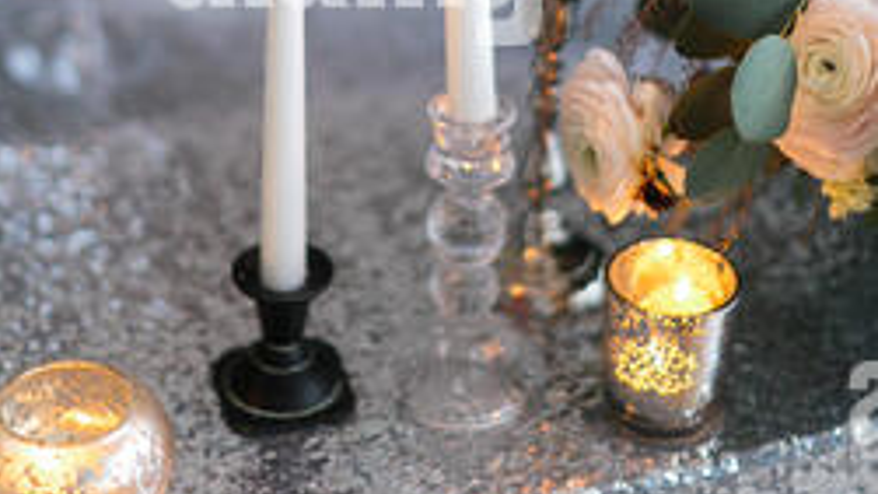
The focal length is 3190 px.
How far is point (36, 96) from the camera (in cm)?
152.5
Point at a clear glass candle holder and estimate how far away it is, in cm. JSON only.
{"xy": [466, 282], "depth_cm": 130.1}
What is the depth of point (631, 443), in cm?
126.2
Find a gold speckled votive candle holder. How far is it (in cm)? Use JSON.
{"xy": [71, 457], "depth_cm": 118.1}
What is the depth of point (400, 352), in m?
1.318
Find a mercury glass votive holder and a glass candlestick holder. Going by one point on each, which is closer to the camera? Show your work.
Mercury glass votive holder: pixel (666, 334), depth ≈ 122.7 cm
Glass candlestick holder: pixel (547, 180), depth ≈ 135.4 cm
Compare the depths: 122.7 < 135.4
Closer to the camera: mercury glass votive holder
